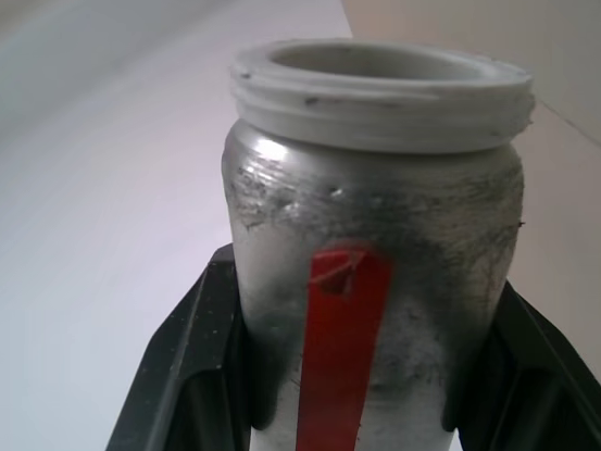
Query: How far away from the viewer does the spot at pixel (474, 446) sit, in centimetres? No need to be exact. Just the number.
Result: 7
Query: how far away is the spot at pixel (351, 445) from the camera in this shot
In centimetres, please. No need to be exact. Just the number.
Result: 7
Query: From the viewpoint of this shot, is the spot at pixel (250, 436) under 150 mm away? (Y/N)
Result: Y
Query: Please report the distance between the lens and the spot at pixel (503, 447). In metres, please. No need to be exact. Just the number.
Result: 0.07
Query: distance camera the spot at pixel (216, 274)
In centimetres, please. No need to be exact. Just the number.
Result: 7
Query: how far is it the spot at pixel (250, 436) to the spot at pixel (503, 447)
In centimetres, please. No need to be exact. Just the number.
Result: 4
